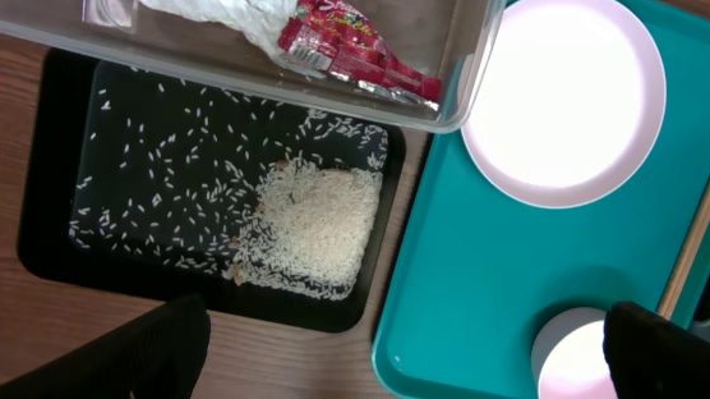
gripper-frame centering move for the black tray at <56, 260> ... left: 29.6 cm; down: 14.7 cm
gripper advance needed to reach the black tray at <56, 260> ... 20.5 cm
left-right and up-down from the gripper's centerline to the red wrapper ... left: 5.9 cm; up: 2.0 cm
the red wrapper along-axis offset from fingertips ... 26.4 cm
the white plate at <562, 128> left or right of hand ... right
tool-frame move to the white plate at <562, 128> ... right: 13.9 cm; down: 5.9 cm; forward: 28.4 cm
